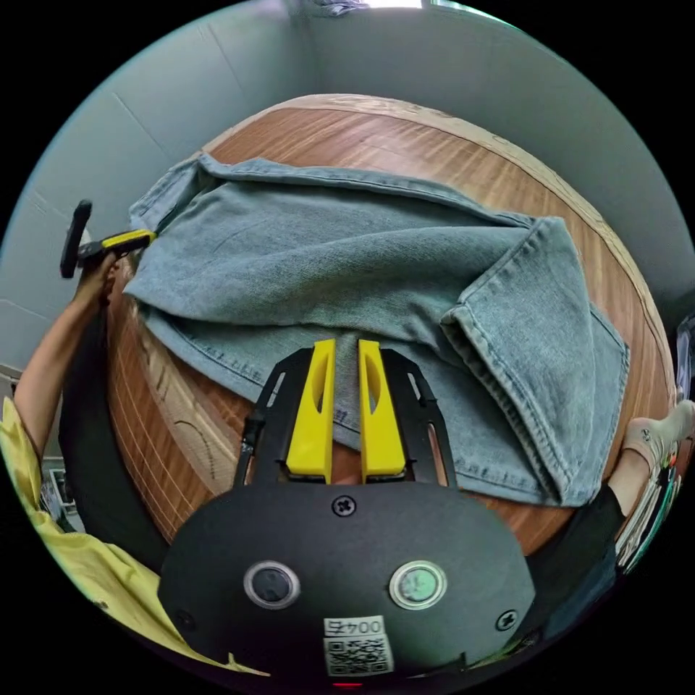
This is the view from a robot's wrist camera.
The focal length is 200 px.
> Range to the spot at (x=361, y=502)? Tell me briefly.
The depth is 45 mm.
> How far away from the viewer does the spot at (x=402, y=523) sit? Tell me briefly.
The camera is 40 mm from the spot at (x=402, y=523).
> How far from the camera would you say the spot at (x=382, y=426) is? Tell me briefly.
About 72 mm.
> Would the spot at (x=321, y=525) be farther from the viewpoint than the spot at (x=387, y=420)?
no
